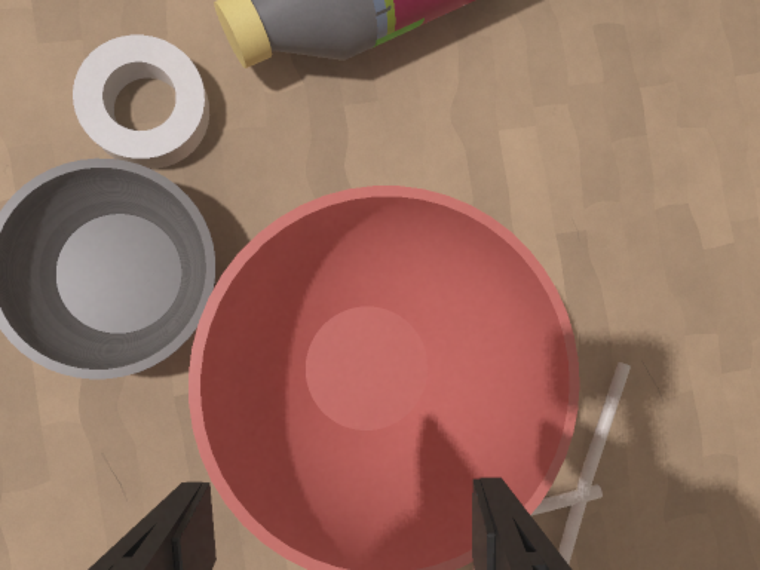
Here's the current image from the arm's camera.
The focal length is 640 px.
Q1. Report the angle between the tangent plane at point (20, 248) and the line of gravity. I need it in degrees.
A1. roughly 27°

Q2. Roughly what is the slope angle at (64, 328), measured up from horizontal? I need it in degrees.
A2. roughly 54°

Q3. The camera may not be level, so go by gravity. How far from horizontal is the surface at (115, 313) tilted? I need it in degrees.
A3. roughly 0°

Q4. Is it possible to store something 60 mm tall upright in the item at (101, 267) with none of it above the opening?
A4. no

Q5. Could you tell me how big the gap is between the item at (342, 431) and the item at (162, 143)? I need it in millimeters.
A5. roughly 72 mm

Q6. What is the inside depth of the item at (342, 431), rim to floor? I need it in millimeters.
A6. roughly 76 mm

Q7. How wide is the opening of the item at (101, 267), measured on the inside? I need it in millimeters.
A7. roughly 84 mm

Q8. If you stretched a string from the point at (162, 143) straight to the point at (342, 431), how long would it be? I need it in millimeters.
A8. roughly 157 mm

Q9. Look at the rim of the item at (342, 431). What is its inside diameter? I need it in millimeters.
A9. roughly 138 mm

